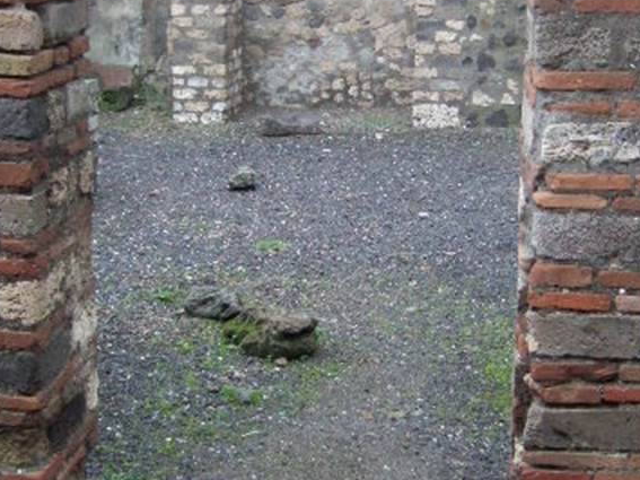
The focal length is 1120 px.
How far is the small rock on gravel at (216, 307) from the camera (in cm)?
659.0
